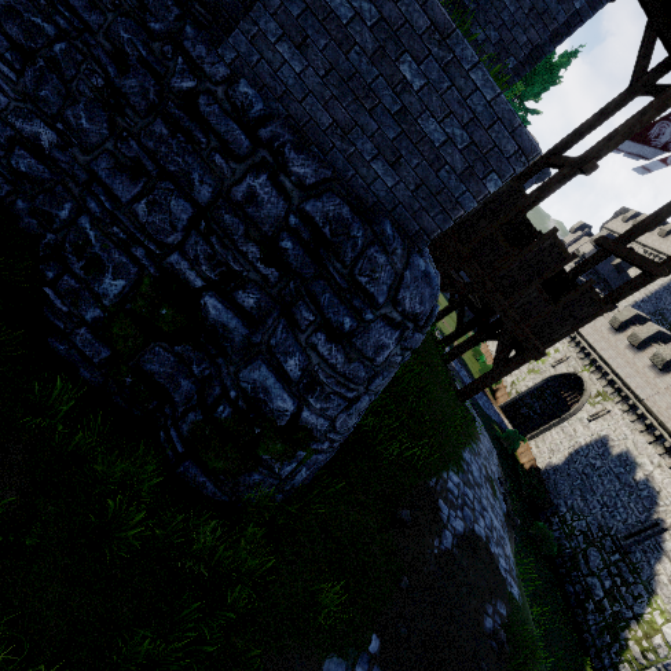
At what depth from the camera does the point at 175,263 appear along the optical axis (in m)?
5.86

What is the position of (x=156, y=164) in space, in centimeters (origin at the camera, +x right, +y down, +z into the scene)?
(-228, -219, 562)

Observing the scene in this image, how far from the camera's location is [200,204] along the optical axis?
5632 millimetres

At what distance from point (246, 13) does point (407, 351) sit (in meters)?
4.73

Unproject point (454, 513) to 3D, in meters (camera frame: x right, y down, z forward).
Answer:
(2.56, 3.79, 9.45)

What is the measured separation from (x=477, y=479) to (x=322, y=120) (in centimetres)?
931

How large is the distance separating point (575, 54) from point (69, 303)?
3578 cm

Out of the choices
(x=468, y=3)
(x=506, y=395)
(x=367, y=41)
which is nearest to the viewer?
(x=367, y=41)

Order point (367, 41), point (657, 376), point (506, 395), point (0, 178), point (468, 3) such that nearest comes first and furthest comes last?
point (367, 41), point (0, 178), point (468, 3), point (657, 376), point (506, 395)

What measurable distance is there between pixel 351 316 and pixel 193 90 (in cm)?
337

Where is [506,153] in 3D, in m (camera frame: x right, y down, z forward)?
(2.10, -2.24, 5.26)

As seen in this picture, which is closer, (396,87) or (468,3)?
(396,87)

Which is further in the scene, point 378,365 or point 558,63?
point 558,63

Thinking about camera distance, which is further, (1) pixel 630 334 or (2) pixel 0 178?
(1) pixel 630 334

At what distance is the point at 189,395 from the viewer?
6325 millimetres

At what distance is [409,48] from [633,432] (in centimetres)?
2768

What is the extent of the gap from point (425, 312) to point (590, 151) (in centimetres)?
827

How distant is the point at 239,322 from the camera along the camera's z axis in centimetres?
606

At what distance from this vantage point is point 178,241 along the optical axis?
5838mm

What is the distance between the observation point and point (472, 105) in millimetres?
5100

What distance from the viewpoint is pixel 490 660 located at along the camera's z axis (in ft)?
26.1

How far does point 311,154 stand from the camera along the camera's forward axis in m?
5.55

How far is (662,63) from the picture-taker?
12.1 meters
